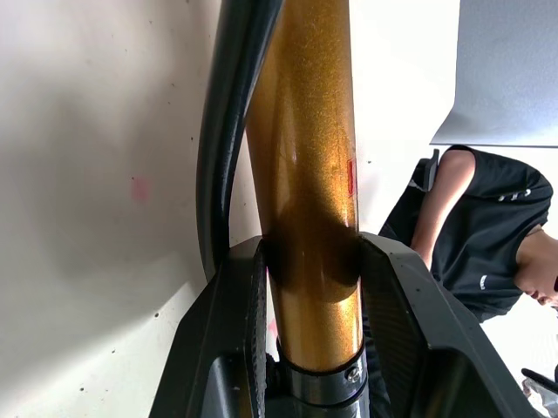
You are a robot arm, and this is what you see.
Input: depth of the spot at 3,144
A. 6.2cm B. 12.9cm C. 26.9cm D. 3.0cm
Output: A
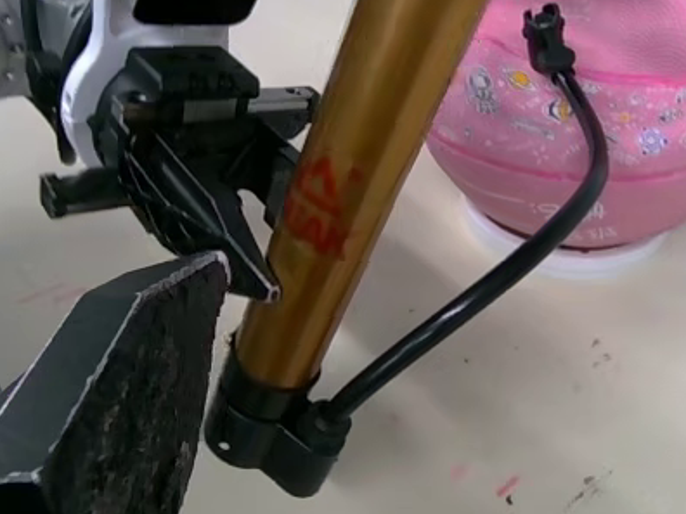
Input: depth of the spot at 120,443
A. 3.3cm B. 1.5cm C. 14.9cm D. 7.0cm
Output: D
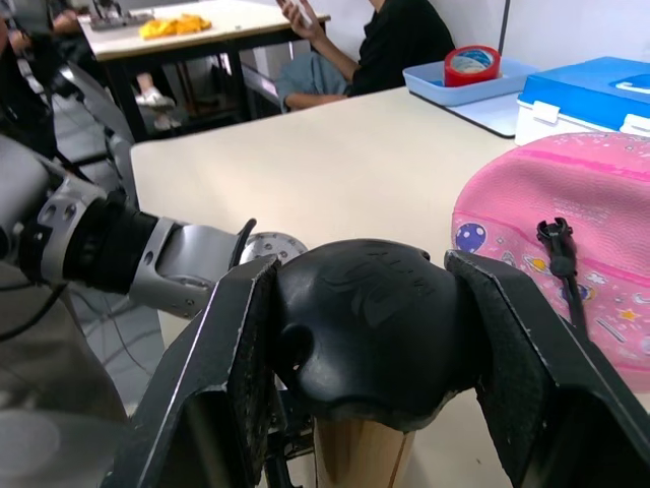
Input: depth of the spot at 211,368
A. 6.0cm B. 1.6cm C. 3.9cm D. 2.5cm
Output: A
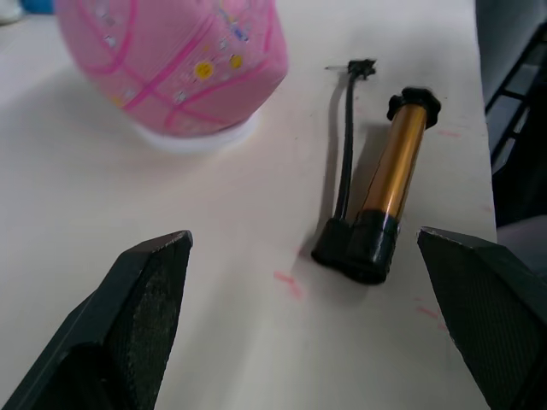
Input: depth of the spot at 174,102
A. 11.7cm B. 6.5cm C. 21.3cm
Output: C
